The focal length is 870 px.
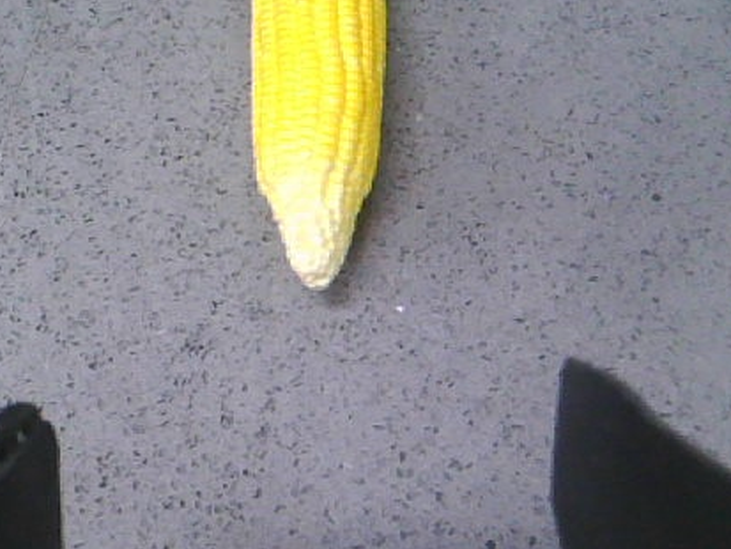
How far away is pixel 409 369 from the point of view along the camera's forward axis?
10.85 inches

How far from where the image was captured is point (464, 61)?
346 millimetres

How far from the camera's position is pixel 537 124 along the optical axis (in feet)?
1.09

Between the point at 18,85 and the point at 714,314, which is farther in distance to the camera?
the point at 18,85

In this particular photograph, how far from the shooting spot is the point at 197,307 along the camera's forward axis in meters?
0.28

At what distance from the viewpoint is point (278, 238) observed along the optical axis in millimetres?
297

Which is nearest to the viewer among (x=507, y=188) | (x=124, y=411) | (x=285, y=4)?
(x=124, y=411)

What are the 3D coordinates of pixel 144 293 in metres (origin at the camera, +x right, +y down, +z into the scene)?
(-0.073, 0.006, 0.282)

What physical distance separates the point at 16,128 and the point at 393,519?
0.19 meters

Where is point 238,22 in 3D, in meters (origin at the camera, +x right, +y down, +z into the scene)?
(-0.052, -0.103, 0.349)

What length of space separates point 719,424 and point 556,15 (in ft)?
0.58

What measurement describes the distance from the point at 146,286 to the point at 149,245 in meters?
0.02

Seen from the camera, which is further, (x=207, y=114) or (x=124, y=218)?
(x=207, y=114)

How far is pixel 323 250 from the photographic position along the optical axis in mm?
262

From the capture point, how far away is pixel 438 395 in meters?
0.27

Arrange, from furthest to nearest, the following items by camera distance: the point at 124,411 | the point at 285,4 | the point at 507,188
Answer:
1. the point at 507,188
2. the point at 285,4
3. the point at 124,411

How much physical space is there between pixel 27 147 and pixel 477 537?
0.664 ft

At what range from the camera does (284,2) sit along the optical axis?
0.29 m

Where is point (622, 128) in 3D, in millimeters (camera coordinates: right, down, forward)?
(95, -55, 333)

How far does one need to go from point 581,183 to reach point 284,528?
160 mm

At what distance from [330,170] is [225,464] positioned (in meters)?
0.09

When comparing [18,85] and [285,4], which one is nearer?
[285,4]

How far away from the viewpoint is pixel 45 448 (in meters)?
0.11
